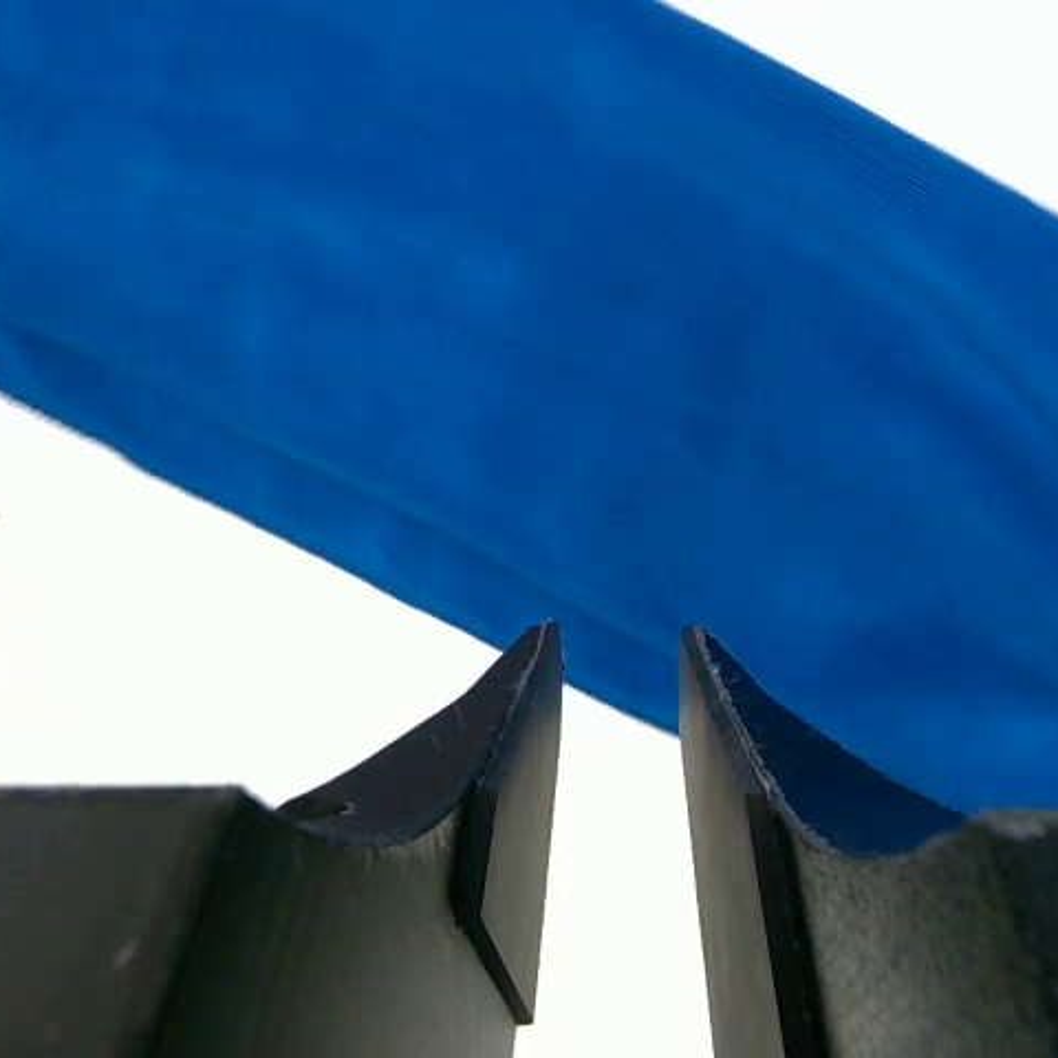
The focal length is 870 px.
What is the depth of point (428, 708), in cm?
24.9
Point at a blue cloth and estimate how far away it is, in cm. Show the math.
Pixel: (536, 307)
Opposite edges: (491, 639), (775, 65)
Span in pixels = sqrt((775 - 491)^2 + (639 - 65)^2) = 640 px
Physical span: about 15.5 cm
Depth = focal length * physical span / span in pixels = 870 * 15.5 / 640 = 21.1 cm
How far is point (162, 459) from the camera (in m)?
0.241
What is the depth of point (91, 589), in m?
0.260
